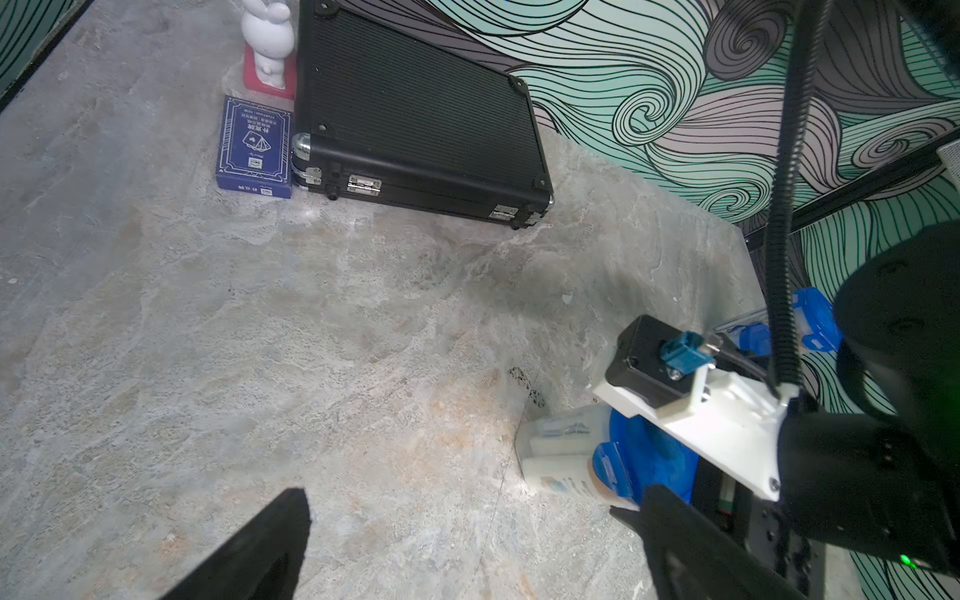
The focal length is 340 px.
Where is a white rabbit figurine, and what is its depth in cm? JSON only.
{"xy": [265, 23], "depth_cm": 30.6}
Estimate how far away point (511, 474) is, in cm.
34.2
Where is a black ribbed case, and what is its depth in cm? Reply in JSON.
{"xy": [415, 126], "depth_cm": 35.7}
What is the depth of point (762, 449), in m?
0.164
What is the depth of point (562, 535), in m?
0.342
